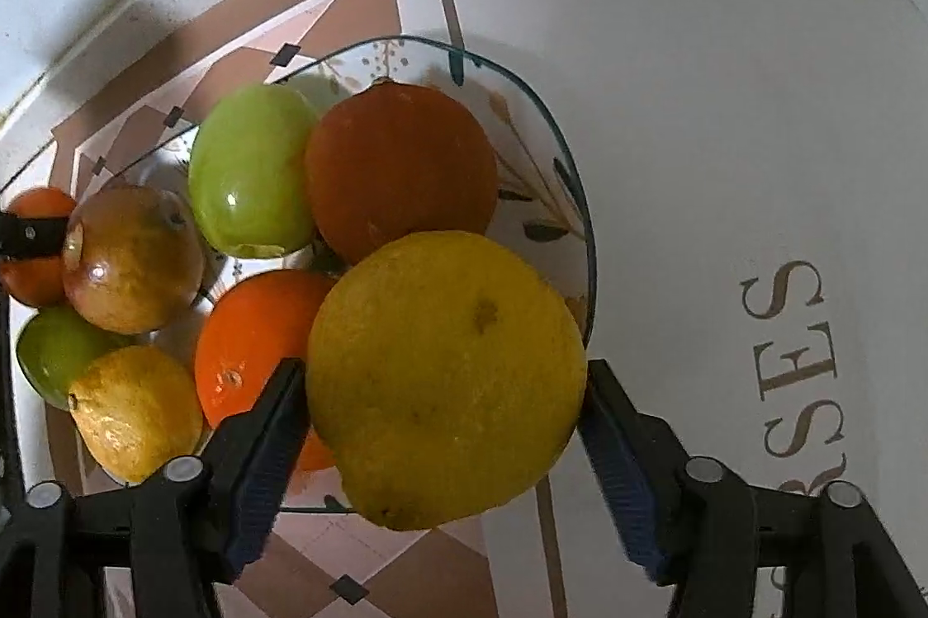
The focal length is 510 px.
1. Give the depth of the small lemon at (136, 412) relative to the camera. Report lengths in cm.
15.6cm, roughly.
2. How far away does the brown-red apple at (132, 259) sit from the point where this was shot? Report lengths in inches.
About 6.7in from the camera.
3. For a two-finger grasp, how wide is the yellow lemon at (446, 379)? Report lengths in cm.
I'd say 5.3cm.
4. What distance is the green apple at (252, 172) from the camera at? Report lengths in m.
It's about 0.152m away.
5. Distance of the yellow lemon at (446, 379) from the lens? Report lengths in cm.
Around 8.4cm.
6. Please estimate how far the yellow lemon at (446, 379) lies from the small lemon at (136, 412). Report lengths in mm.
Around 140mm.
